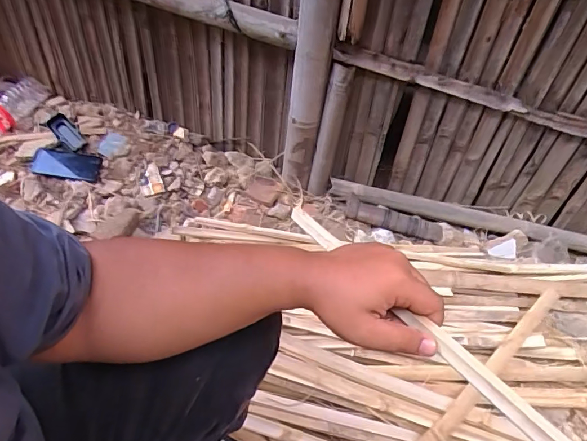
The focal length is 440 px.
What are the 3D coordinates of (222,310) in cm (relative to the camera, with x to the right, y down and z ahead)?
(-6.3, 7.9, 38.7)

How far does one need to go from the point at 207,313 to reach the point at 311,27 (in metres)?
0.71

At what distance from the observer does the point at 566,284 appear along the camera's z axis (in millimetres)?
997

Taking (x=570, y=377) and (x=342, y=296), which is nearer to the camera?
(x=342, y=296)

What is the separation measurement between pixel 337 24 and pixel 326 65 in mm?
87

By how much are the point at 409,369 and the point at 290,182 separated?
52.7cm

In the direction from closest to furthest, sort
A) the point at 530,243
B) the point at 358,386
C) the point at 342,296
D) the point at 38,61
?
the point at 342,296 < the point at 358,386 < the point at 530,243 < the point at 38,61

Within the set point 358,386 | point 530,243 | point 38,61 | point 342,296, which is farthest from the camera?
point 38,61

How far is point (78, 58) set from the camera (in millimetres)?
1198

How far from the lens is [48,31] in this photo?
3.849 feet

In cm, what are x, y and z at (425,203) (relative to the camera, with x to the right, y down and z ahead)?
(32.7, -4.1, 108.6)

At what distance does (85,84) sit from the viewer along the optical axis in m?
1.24

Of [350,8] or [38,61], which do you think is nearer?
[350,8]

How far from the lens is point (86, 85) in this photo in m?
1.24

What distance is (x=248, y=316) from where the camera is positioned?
0.40 m

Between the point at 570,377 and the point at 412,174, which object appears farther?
the point at 412,174

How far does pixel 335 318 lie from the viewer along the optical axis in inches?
14.85

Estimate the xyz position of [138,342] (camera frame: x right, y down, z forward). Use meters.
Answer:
(-0.135, 0.106, 0.381)

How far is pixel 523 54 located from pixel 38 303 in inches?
36.26

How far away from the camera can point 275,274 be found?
0.39 metres

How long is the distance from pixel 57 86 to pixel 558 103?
128.8 cm

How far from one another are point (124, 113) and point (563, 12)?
105.9 cm

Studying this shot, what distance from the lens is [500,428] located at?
2.539ft
